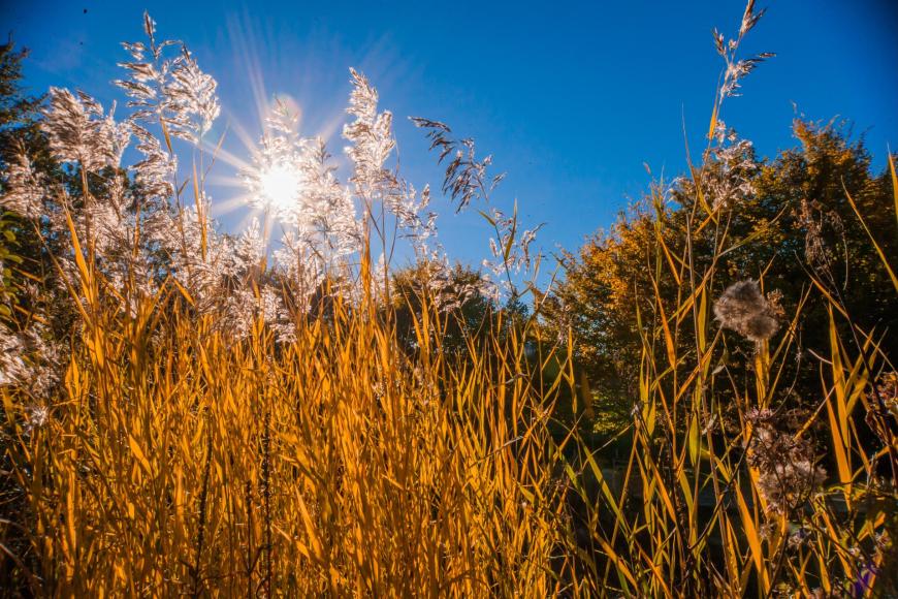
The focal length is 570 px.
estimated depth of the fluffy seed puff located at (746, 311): 20 inches
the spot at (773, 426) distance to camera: 21 inches
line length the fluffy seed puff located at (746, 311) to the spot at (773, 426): 5 inches
